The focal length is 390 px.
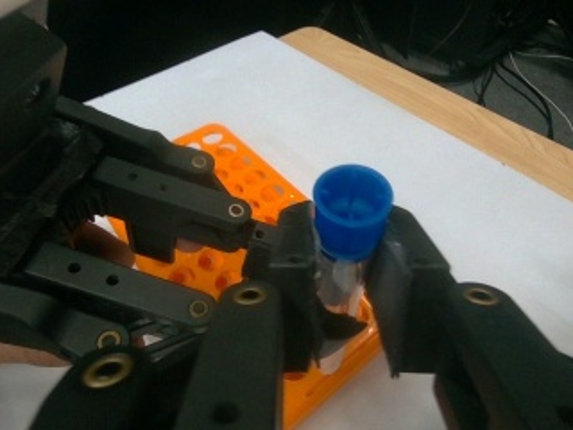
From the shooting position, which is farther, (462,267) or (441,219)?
(441,219)

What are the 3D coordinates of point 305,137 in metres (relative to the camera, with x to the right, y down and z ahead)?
(0.020, -0.083, 0.415)

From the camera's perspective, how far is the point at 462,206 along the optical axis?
33.7 centimetres

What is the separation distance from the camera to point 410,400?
0.240 m

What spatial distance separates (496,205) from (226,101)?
1.039 feet

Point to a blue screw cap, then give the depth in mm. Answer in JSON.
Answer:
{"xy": [353, 208], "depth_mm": 74}

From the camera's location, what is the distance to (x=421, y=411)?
236 millimetres

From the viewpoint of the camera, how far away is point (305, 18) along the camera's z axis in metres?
1.479

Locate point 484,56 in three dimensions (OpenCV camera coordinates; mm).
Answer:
(801, -642, 1531)

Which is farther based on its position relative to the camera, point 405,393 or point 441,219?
point 441,219

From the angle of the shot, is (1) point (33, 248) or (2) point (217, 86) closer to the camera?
(1) point (33, 248)

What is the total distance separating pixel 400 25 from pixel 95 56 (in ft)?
3.583

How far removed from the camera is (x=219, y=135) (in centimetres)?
38.0

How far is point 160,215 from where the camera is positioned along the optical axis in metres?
0.128

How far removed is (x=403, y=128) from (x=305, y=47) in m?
0.252

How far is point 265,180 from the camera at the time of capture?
1.008 feet

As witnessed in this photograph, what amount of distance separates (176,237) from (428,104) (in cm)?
42.2

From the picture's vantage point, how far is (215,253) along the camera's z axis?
0.266 metres
